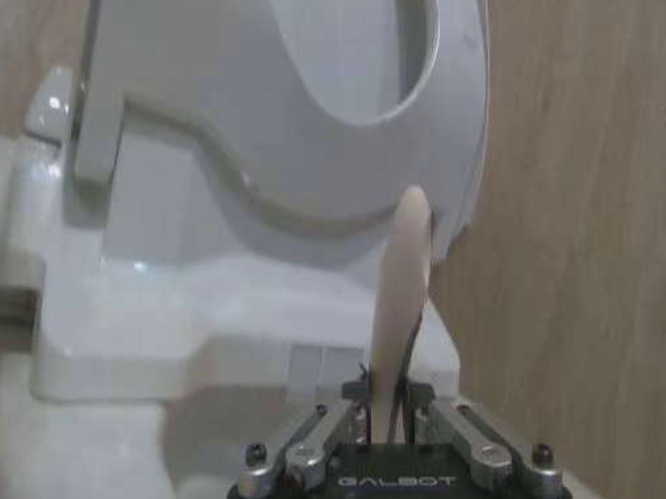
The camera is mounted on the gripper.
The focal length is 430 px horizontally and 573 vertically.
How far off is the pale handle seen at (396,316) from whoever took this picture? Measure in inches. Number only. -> 6.9
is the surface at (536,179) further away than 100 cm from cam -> no
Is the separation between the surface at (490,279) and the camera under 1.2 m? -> yes
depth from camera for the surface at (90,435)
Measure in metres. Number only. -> 0.248
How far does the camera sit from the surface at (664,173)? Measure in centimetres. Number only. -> 54.4
